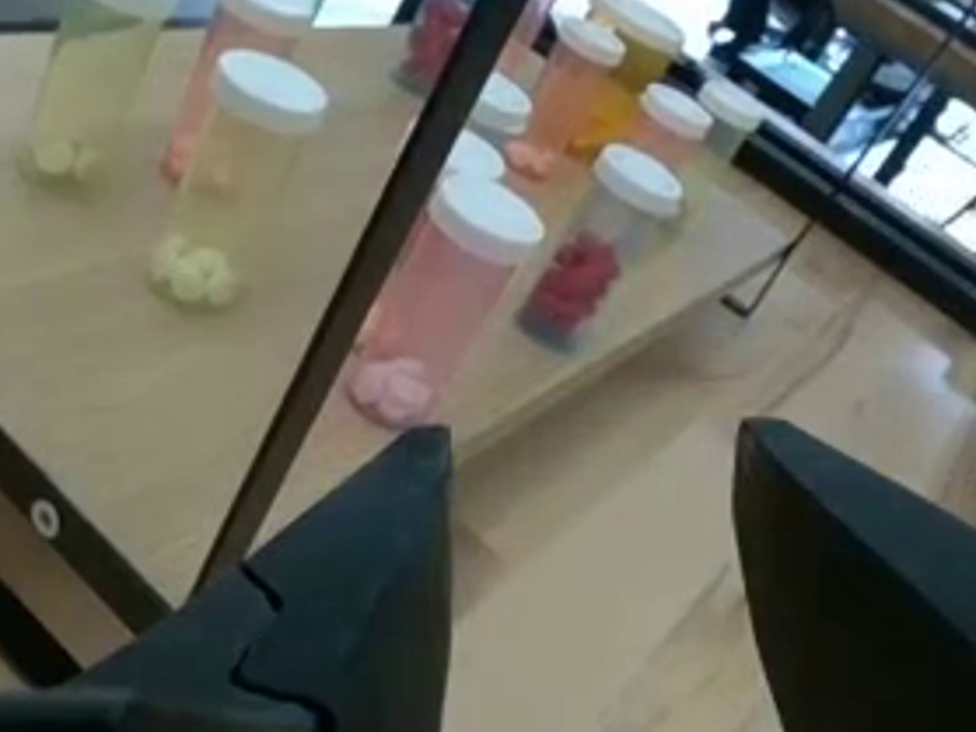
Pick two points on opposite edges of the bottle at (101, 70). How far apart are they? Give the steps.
Physical size ≈ 2.4 cm
Opposite edges: (49, 58), (141, 79)
Size in the image = sqrt((141 - 49)^2 + (79 - 58)^2) = 94 px
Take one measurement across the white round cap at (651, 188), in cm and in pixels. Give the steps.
Physical size ≈ 2.8 cm
Opposite edges: (602, 156), (678, 206)
Size in the image = sqrt((678 - 602)^2 + (206 - 156)^2) = 91 px
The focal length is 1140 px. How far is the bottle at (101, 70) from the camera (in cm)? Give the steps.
Distance from the camera = focal length * physical size / size in the image = 1140 * 2.4 / 94 = 29.1 cm
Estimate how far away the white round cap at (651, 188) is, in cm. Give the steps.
Distance from the camera = focal length * physical size / size in the image = 1140 * 2.8 / 91 = 35.1 cm
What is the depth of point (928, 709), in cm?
6.8
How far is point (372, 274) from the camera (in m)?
0.183
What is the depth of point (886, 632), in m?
0.074
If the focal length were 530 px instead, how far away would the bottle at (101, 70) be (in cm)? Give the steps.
Distance from the camera = focal length * physical size / size in the image = 530 * 2.4 / 94 = 13.5 cm
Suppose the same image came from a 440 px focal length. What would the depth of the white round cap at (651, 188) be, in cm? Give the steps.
Distance from the camera = focal length * physical size / size in the image = 440 * 2.8 / 91 = 13.5 cm
